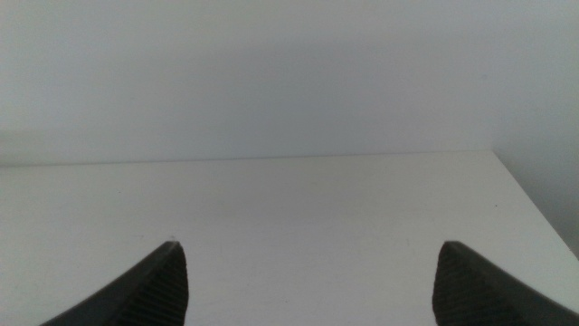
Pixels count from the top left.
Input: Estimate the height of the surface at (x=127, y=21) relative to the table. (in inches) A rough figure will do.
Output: 9
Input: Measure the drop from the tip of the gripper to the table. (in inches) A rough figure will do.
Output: 7
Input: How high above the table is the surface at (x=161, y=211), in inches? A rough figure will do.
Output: 0
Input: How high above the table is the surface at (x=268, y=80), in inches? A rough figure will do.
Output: 5
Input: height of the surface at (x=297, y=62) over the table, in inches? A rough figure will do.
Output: 6
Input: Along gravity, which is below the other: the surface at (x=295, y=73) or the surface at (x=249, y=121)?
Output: surface at (x=249, y=121)
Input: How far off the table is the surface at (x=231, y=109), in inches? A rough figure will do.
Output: 3
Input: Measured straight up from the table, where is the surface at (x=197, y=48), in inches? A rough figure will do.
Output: 7
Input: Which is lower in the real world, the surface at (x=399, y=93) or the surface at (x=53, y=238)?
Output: surface at (x=53, y=238)
